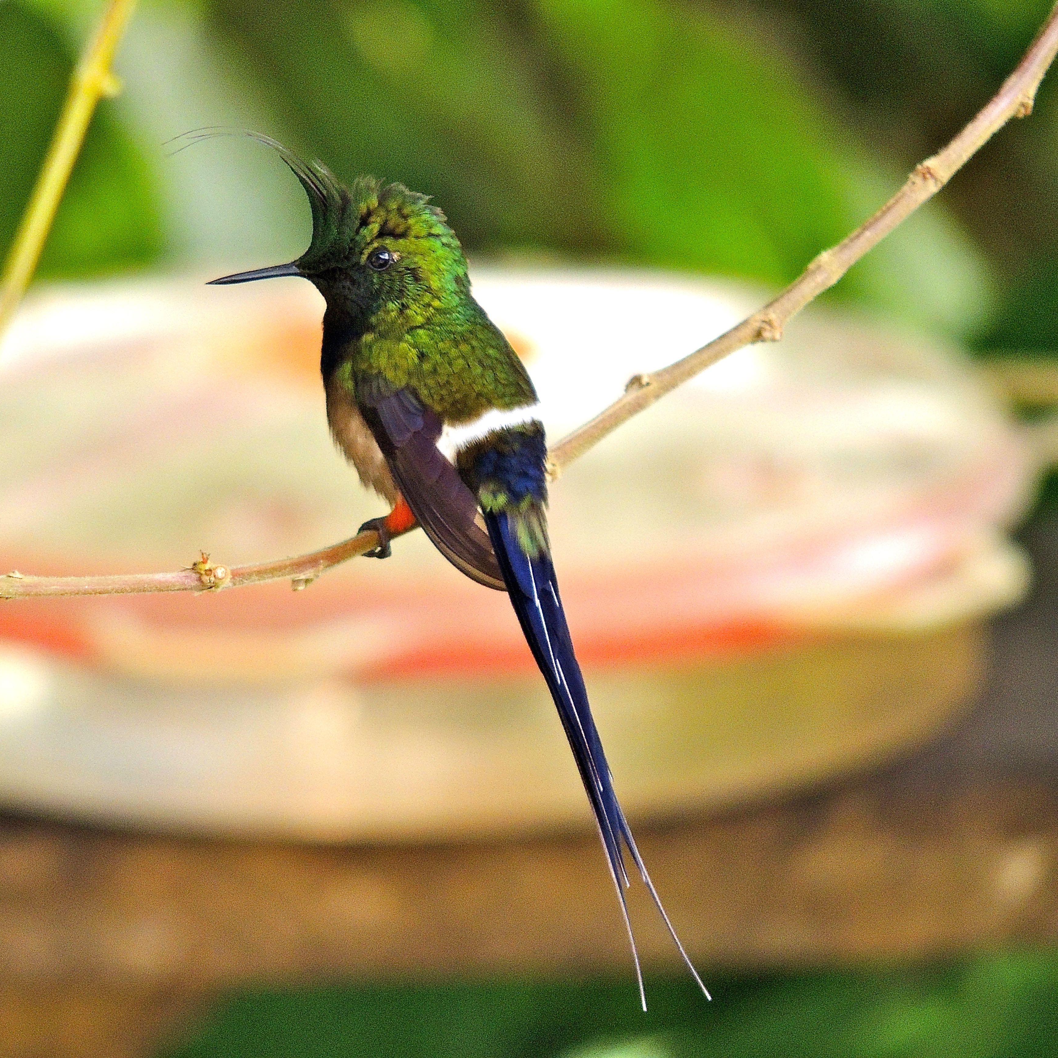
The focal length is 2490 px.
**Question:** Any idea how wide the hummingbird is? Roughly is fine.
**Answer:** About 22 millimetres

**Question:** Could you tell me how long the hummingbird is in the real world? Roughly is fine.
**Answer:** About 108 millimetres

**Question:** How far does the camera sit from the hummingbird? Roughly is fine.
**Answer:** About 281 millimetres

